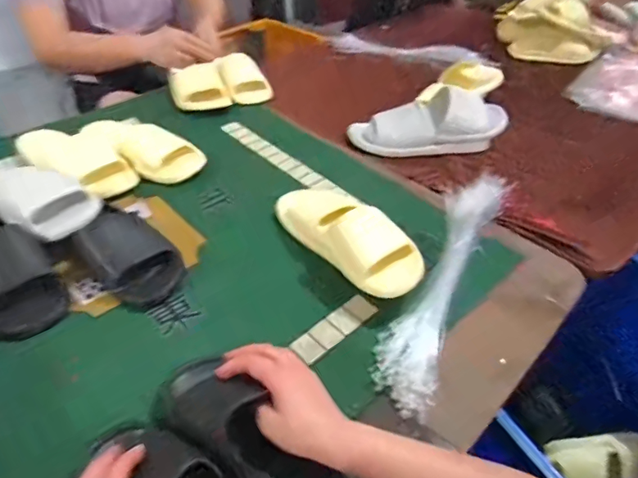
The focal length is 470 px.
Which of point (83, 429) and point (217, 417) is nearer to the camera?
point (217, 417)

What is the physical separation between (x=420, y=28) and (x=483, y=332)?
145.4cm

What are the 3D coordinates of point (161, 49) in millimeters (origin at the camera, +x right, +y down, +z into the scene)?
(-354, -430, 1095)

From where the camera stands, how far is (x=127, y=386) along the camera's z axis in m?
0.57

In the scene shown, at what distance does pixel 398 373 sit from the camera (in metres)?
0.54

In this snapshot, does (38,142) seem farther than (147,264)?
Yes

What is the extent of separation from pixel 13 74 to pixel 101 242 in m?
2.10

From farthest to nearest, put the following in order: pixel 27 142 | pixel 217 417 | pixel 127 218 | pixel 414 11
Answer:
pixel 414 11
pixel 27 142
pixel 127 218
pixel 217 417

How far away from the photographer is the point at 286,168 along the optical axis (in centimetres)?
87.2

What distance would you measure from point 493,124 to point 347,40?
0.71 metres

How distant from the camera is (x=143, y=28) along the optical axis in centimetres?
131.0

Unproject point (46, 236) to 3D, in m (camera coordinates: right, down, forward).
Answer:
(-0.368, -0.004, 0.667)

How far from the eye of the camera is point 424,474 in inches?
16.38

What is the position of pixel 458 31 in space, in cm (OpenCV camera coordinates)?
(48.7, -72.4, 161.0)

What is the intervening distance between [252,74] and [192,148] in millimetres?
305

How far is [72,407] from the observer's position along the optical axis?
1.807 ft

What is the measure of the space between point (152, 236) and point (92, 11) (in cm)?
78.1

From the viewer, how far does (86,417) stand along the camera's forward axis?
0.55 meters

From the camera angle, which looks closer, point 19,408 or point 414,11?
point 19,408

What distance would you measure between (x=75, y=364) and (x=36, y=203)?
25.8cm

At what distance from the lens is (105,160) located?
36.61 inches

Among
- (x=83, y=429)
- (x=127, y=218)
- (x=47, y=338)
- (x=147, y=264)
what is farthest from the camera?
(x=127, y=218)

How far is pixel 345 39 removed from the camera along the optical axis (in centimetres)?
145.9
